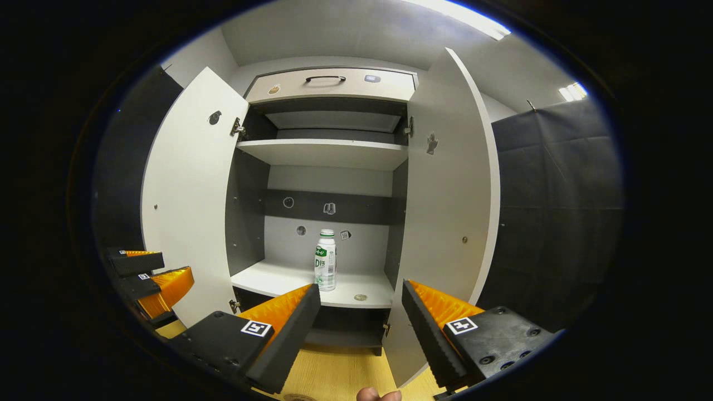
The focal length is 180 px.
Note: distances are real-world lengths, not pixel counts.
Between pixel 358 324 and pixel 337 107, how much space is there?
0.859m

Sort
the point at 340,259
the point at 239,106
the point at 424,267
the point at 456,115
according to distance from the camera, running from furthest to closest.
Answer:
the point at 340,259, the point at 239,106, the point at 424,267, the point at 456,115

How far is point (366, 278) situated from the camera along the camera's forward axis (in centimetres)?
61.0

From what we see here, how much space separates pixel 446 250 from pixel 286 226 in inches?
24.94

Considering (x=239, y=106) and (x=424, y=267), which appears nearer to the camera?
(x=424, y=267)

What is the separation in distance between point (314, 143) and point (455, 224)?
38.3 centimetres

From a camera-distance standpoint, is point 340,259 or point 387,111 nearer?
point 387,111

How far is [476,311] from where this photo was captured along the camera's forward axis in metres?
0.074

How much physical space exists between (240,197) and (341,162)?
37.2 cm

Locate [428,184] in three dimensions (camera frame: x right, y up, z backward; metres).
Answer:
(0.127, 0.041, -0.302)

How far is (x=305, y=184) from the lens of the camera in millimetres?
703

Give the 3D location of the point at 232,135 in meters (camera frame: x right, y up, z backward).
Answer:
(-0.341, 0.213, -0.364)

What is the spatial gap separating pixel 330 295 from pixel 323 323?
0.734 ft

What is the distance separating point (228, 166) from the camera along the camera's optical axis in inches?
15.10

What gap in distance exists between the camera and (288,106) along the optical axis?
45.3 cm

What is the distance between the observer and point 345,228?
2.330 feet

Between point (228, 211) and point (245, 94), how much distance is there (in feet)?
1.369

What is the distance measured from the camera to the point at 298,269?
2.057ft

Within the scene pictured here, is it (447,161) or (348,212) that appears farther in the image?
(348,212)

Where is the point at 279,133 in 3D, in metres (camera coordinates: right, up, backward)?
(-0.344, 0.359, -0.684)

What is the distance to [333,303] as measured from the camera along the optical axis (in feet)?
1.324

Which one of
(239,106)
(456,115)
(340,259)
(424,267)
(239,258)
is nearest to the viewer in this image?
(456,115)

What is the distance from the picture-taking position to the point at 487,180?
14.5cm
